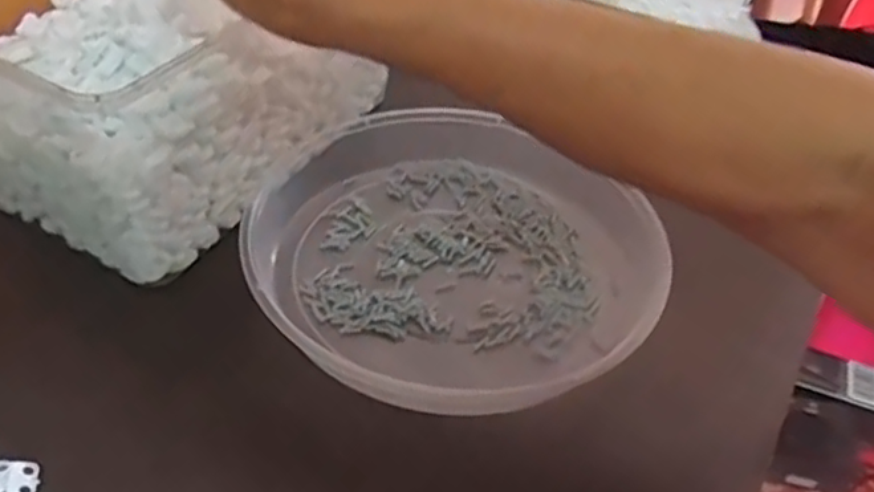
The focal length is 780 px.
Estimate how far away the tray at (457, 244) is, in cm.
46.8
